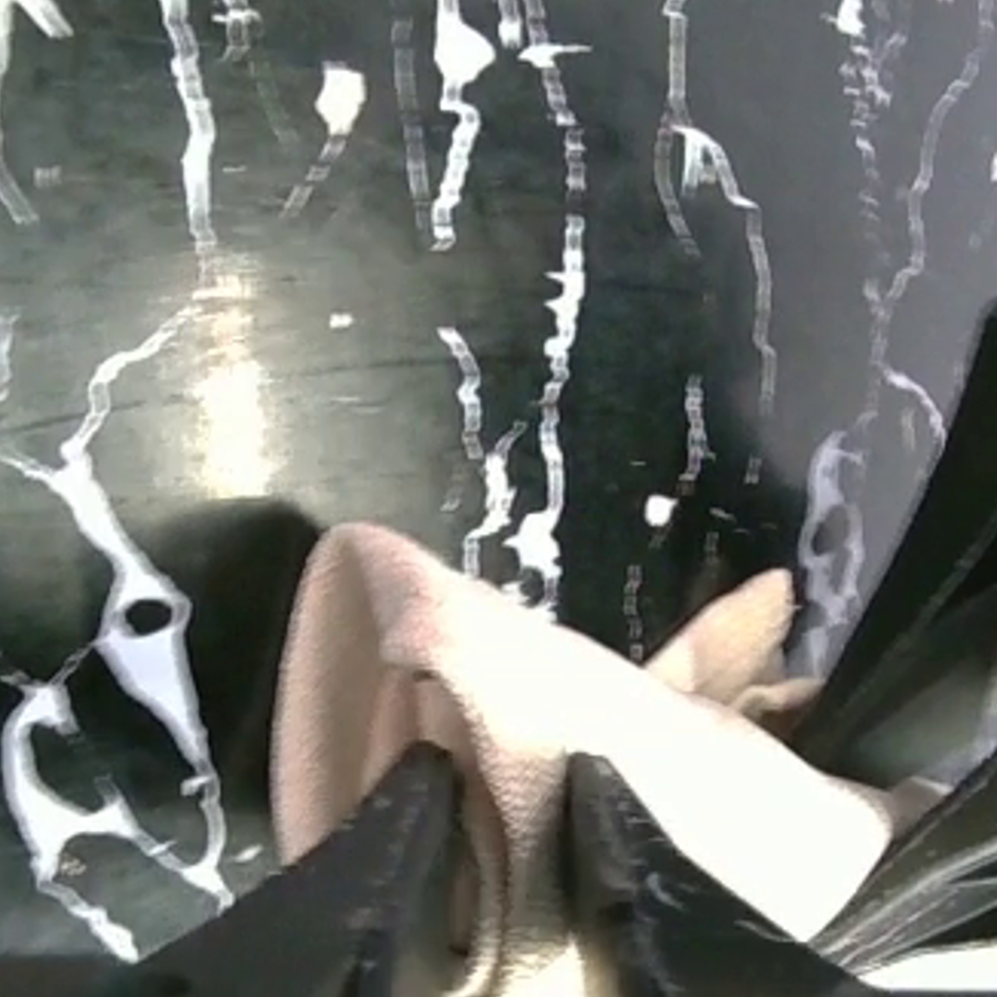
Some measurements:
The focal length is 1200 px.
Compared with the fingertips, the napkin at (x=438, y=646) sits off to the side by 0.9 centimeters left.
Looking down the gripper's axis, the fingertips are behind the napkin at (x=438, y=646) by 0.7 centimeters.
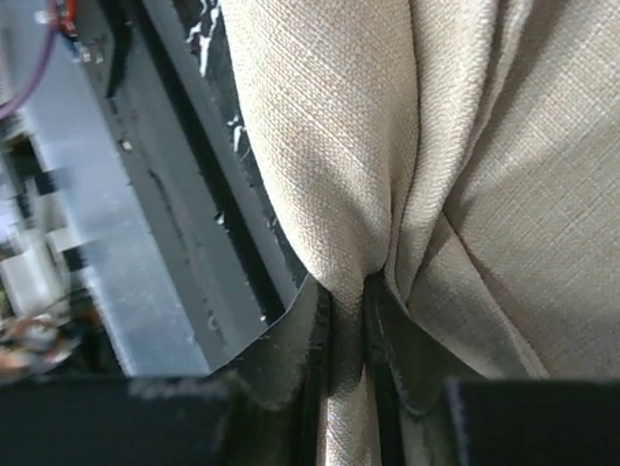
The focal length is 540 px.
Compared with the fingertips, the napkin at (x=597, y=125) sits off to the side by 4.4 centimeters right.
